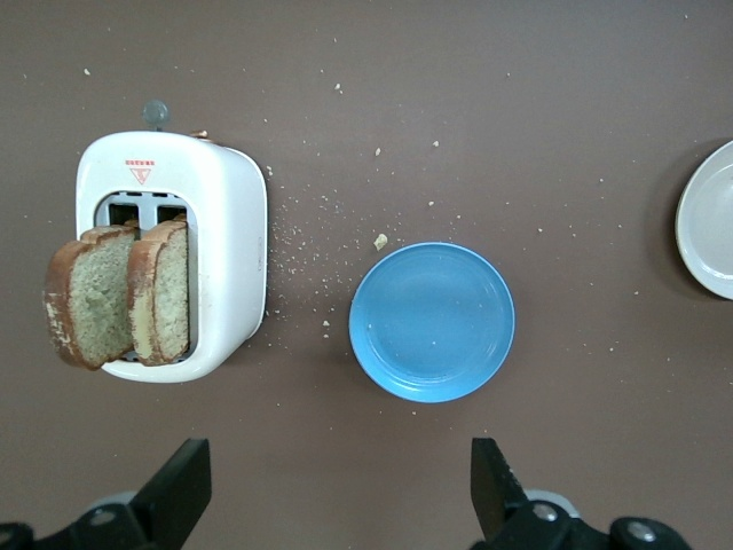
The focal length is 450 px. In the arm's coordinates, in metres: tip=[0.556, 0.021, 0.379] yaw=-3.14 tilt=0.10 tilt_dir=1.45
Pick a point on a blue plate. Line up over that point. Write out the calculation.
Blue plate: pixel (431, 317)
Where the gripper would land: (365, 271)
Gap right in the image ≈ 0.079 m
Gap up in the image ≈ -0.058 m
Image right, in the arm's axes = (cos(yaw), sin(yaw)) = (cos(-3.14), sin(-3.14)) = (-1.000, -0.002)
Image up, in the arm's axes = (-sin(yaw), cos(yaw)) = (0.002, -1.000)
Move = gap right · image right + gap up · image up = 0.079 · (-1.000, -0.002) + (-0.058) · (0.002, -1.000) = (-0.079, 0.058) m
New position = tip + move = (0.556, 0.021) + (-0.079, 0.058) = (0.477, 0.079) m
Distance to move = √((-0.079)² + 0.058²) = 0.098 m
Already lined up (within 0.02 m)? 0.098 ≥ 0.02, so no
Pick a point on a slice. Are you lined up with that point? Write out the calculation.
Slice: pixel (85, 295)
Where the gripper would land: (365, 271)
Gap right in the image ≈ -0.204 m
Gap up in the image ≈ 0.023 m, after correcting for the viewing angle (in raw pixels, the point is below the landing spot)
Image right, in the arm's axes = (cos(yaw), sin(yaw)) = (cos(-3.14), sin(-3.14)) = (-1.000, -0.002)
Image up, in the arm's axes = (-sin(yaw), cos(yaw)) = (0.002, -1.000)
Move = gap right · image right + gap up · image up = -0.204 · (-1.000, -0.002) + 0.023 · (0.002, -1.000) = (0.204, -0.023) m
New position = tip + move = (0.556, 0.021) + (0.204, -0.023) = (0.760, -0.002) m
Distance to move = √(0.204² + (-0.023)²) = 0.205 m
Lined up (within 0.02 m)? 0.205 ≥ 0.02, so no
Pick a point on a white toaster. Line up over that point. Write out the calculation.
White toaster: pixel (146, 177)
Where the gripper would land: (365, 271)
Gap right in the image ≈ -0.177 m
Gap up in the image ≈ 0.110 m
Image right, in the arm's axes = (cos(yaw), sin(yaw)) = (cos(-3.14), sin(-3.14)) = (-1.000, -0.002)
Image up, in the arm's axes = (-sin(yaw), cos(yaw)) = (0.002, -1.000)
Move = gap right · image right + gap up · image up = -0.177 · (-1.000, -0.002) + 0.110 · (0.002, -1.000) = (0.177, -0.110) m
New position = tip + move = (0.556, 0.021) + (0.177, -0.110) = (0.733, -0.089) m
Distance to move = √(0.177² + (-0.110)²) = 0.208 m
Already lined up (within 0.02 m)? 0.208 ≥ 0.02, so no
